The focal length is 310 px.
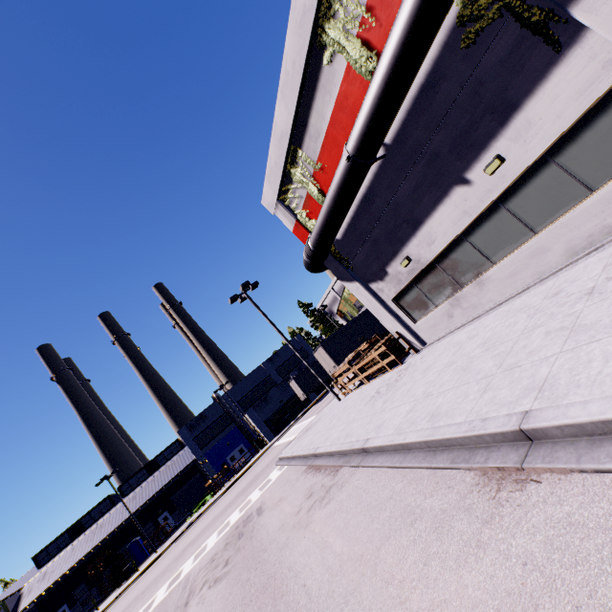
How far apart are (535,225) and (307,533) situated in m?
9.72

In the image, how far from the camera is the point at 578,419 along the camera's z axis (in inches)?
127

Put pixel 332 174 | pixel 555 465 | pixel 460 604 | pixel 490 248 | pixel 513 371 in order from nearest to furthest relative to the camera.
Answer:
pixel 460 604 < pixel 555 465 < pixel 513 371 < pixel 490 248 < pixel 332 174

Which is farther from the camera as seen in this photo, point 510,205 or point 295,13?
point 295,13

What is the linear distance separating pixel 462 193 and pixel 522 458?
7.72 m

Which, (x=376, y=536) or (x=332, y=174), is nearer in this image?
(x=376, y=536)

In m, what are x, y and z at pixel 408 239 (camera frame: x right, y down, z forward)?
(3.80, -2.46, 11.32)

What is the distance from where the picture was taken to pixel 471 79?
24.5 feet

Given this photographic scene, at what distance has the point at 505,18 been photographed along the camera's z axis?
6.50 metres

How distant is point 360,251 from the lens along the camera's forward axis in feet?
44.3

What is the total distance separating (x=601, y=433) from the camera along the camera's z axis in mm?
3096

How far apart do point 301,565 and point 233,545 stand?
7.05 metres

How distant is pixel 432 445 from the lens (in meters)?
5.54

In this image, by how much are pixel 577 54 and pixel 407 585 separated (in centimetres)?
958

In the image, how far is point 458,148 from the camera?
27.9 feet

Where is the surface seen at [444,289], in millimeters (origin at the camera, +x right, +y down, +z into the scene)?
(5214, -631, 11547)

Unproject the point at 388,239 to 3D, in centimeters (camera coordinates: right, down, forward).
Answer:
(324, -260, 1199)

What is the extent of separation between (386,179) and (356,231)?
2794mm

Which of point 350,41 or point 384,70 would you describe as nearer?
point 384,70

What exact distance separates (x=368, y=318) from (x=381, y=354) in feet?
42.4

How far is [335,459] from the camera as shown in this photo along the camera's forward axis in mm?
10070

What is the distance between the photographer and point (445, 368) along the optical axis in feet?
27.2

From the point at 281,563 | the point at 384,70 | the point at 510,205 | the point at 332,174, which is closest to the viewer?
the point at 281,563
